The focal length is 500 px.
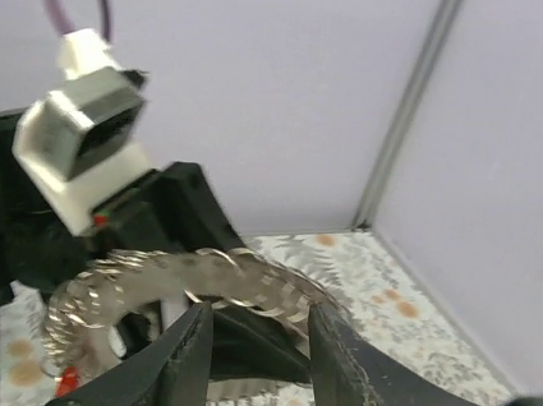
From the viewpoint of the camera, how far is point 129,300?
196 millimetres

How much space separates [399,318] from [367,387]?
2.624 ft

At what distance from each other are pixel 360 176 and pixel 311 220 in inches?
5.45

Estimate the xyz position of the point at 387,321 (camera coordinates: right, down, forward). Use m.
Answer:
(0.195, 0.198, 0.827)

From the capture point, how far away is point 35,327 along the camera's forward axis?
63.8 cm

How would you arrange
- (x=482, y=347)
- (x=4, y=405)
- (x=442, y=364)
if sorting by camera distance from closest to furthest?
(x=4, y=405) → (x=442, y=364) → (x=482, y=347)

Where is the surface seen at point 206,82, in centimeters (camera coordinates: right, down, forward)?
(-10.5, -19.2, 82.2)

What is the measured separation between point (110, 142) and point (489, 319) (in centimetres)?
77.8

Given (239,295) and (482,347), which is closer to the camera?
(239,295)

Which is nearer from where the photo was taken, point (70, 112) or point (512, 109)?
point (70, 112)

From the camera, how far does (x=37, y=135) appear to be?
0.715 feet

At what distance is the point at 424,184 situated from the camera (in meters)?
0.973

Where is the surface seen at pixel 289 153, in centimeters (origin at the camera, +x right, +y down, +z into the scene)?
(3.4, -9.1, 96.1)

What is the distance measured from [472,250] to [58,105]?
2.637 feet

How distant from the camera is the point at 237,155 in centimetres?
91.9

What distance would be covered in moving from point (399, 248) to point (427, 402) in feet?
3.255

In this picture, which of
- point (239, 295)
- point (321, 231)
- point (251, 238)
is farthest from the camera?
point (321, 231)

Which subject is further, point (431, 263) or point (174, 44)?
point (431, 263)

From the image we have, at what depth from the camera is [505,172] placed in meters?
0.809

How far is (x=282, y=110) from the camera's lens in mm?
904

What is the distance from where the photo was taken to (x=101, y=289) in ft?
0.623

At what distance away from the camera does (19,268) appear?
0.307 metres

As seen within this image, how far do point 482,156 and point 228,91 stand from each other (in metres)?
0.437
